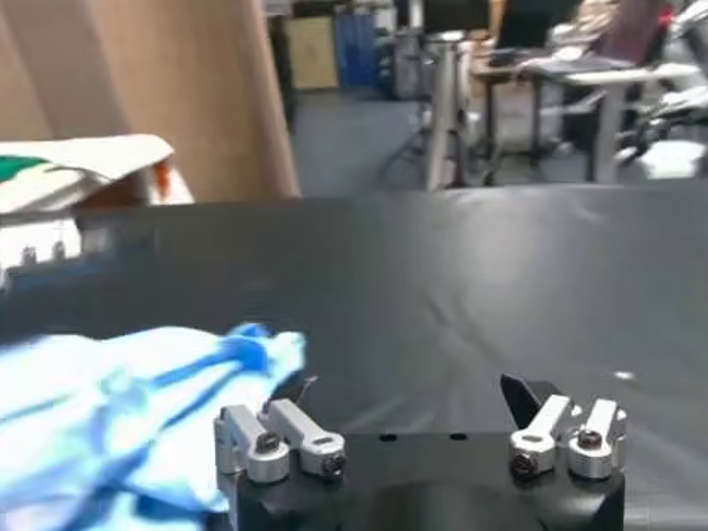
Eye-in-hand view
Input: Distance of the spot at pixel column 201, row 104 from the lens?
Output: Roughly 201.2 centimeters from the viewpoint.
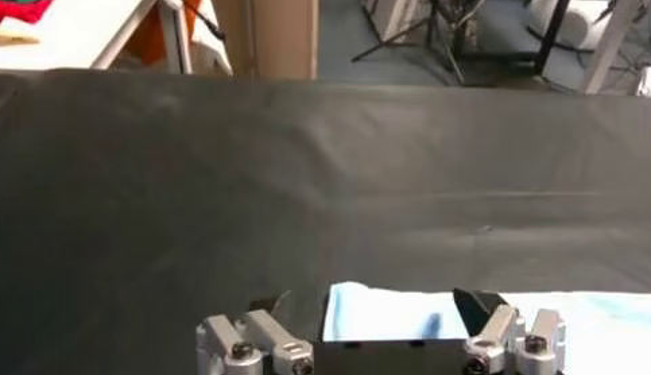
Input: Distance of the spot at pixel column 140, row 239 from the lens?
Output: Roughly 26.9 centimeters from the viewpoint.
